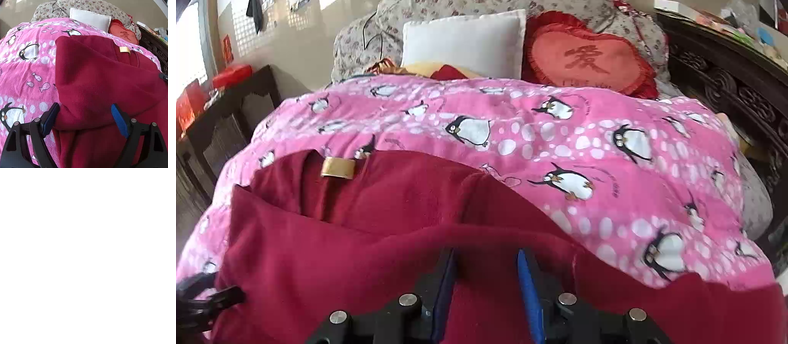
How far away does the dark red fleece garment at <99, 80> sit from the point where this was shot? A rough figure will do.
About 13 centimetres.

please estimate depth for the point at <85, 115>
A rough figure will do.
Roughly 10 centimetres.

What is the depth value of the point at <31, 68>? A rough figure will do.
Around 13 centimetres.

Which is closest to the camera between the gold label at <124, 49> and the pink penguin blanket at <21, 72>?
The nearer one is the pink penguin blanket.

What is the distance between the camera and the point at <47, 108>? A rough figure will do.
Roughly 11 centimetres.

